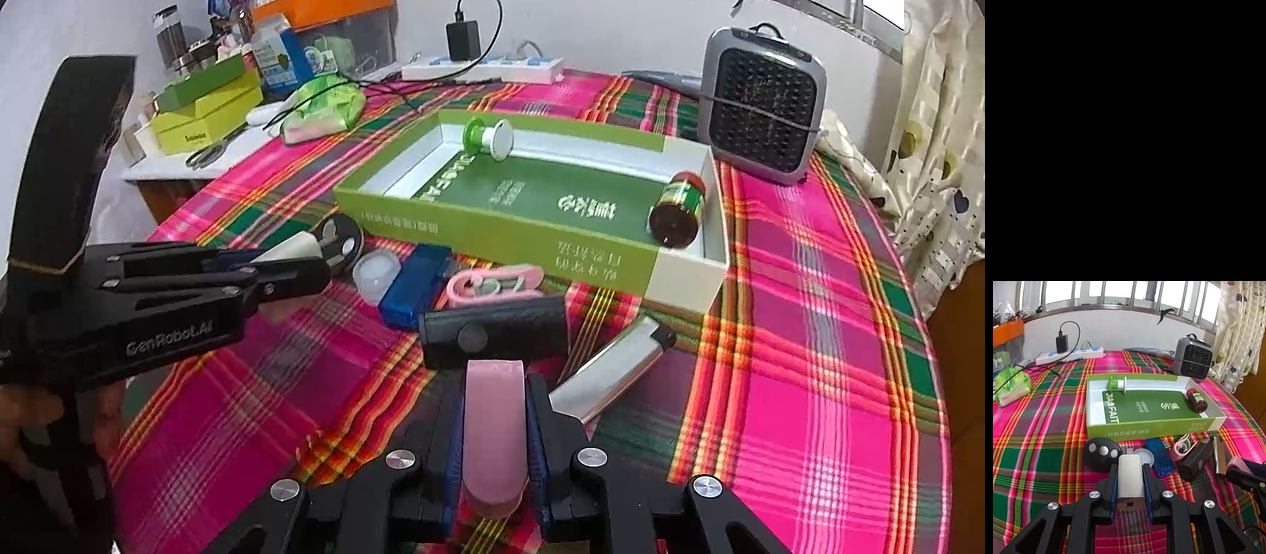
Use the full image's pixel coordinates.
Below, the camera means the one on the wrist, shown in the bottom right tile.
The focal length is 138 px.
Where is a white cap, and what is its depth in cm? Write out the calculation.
Position in the image: (1146, 456)
Edge pixels: (1139, 448), (1152, 465)
Apparent size = √((1152 - 1139)² + (465 - 448)²) = 21 px
Real size ≈ 2.6 cm
Distance = focal length · real size / apparent size = 138 · 2.6 / 21 = 17.1 cm
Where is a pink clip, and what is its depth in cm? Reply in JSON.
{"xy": [1181, 449], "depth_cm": 18.0}
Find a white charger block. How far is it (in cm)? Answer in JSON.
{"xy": [1131, 481], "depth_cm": 9.7}
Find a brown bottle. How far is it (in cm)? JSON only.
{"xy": [1196, 400], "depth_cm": 23.8}
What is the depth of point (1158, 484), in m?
0.094
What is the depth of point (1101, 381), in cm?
26.1
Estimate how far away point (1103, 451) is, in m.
0.140
